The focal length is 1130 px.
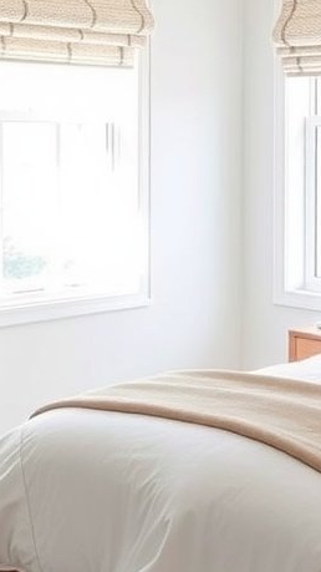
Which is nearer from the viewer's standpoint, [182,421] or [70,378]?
[182,421]

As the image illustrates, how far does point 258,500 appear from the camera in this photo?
7.35 feet

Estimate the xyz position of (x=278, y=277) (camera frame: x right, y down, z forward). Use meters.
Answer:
(0.54, -0.04, 5.16)

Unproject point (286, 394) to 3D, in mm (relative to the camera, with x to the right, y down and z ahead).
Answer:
(318, 271, 2871)

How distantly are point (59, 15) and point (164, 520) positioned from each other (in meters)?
2.56

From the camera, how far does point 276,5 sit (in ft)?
16.4

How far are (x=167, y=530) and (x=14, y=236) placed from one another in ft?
7.83

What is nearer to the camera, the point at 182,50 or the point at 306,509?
the point at 306,509

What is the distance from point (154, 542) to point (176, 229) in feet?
9.09

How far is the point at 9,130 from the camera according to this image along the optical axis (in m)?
4.43

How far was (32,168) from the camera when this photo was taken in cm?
453

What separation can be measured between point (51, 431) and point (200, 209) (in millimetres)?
2517

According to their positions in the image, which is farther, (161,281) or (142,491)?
(161,281)

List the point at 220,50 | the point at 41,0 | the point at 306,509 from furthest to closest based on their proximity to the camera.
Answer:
the point at 220,50
the point at 41,0
the point at 306,509

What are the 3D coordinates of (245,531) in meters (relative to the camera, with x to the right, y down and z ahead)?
(0.16, 0.47, 2.20)

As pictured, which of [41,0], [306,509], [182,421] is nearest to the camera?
[306,509]

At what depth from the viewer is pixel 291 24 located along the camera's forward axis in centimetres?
489

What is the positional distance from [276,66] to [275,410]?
2722 millimetres

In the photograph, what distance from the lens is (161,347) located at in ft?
16.4

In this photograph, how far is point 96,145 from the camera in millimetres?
4745

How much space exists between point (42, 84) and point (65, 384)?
121 cm

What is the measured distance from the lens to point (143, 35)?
4690 mm

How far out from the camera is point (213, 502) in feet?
7.48
